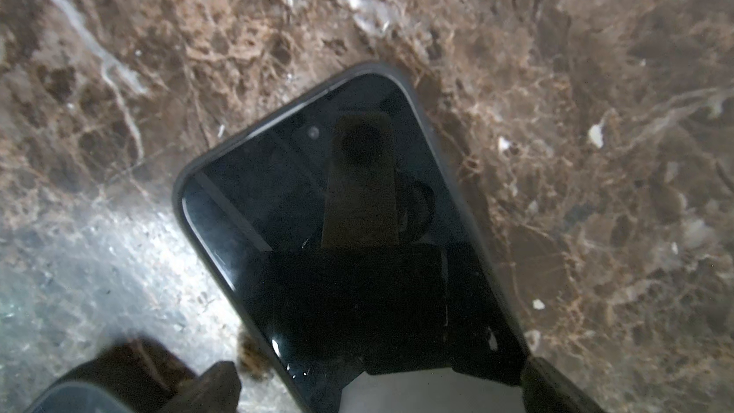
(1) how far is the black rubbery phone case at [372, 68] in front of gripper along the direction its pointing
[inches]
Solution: Approx. 1.4 in.
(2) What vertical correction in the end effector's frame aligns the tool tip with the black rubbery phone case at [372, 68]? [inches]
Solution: Up 3.2 in.
